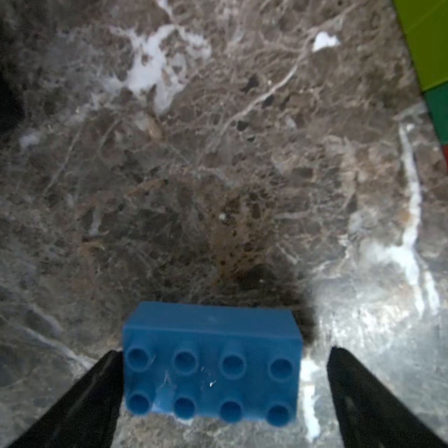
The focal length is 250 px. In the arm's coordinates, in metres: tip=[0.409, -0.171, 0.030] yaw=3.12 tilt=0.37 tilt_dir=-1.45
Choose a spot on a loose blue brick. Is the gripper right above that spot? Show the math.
Loose blue brick: pixel (212, 365)
Going straight down, the gripper lands at: (223, 359)
Offset right in the picture ≈ -0.003 m
Offset up in the picture ≈ 0.005 m (measured in the arm's xy plane; from this camera angle, the point appears below the landing spot)
Picture right, in the arm's axes = (cos(yaw), sin(yaw)) = (cos(3.12), sin(3.12)) = (-1.000, 0.022)
Picture up, in the arm's axes = (-sin(yaw), cos(yaw)) = (-0.022, -1.000)
Move = offset right × picture right + offset up × picture up = -0.003 × (-1.000, 0.022) + 0.005 × (-0.022, -1.000) = (0.003, -0.005) m
Goal = tip + move = (0.409, -0.171) + (0.003, -0.005) = (0.412, -0.176) m
Distance to move = √(0.003² + (-0.005)²) = 0.006 m
Lined up (within 0.02 m)? 0.006 < 0.02, so yes
